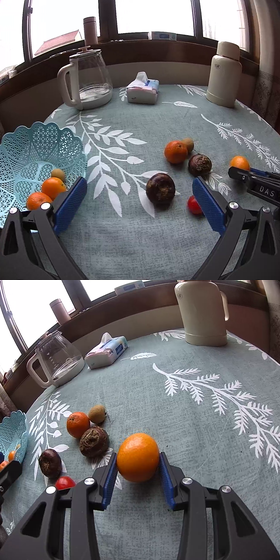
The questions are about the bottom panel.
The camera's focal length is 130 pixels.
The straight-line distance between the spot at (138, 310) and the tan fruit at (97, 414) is 0.520 m.
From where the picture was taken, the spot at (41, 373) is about 0.600 m away.
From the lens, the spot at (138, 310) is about 0.424 m away.
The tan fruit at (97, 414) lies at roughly 0.186 m from the camera.
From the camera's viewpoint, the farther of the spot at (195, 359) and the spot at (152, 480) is the spot at (195, 359).
